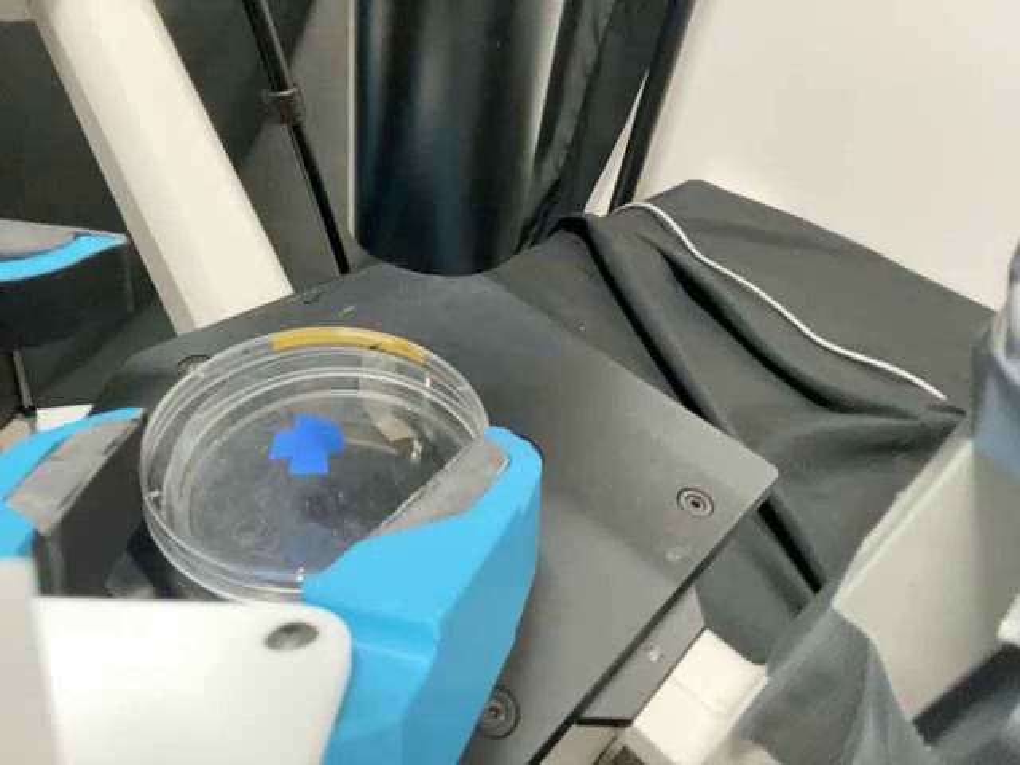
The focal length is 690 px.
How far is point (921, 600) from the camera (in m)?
0.116
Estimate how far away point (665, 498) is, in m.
0.239
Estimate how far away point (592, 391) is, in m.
0.276
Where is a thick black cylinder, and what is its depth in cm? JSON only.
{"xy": [448, 104], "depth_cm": 15.1}
